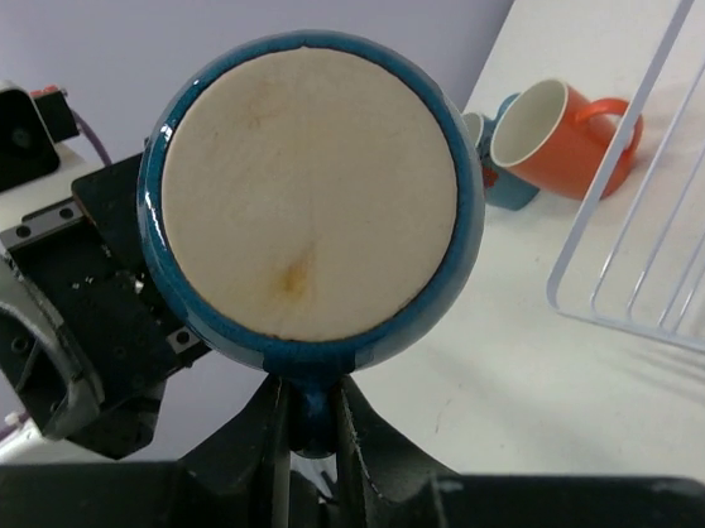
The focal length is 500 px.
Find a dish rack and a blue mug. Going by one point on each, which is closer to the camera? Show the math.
Dish rack: pixel (633, 277), depth ≈ 39.8 cm
Blue mug: pixel (173, 219), depth ≈ 10.0 cm
Compare the depths: 10.0 < 39.8
Answer: blue mug
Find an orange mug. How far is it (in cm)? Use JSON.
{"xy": [552, 137], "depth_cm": 39.5}
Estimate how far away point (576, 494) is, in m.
0.033
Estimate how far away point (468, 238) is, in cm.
10.2
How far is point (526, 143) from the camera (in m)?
0.459
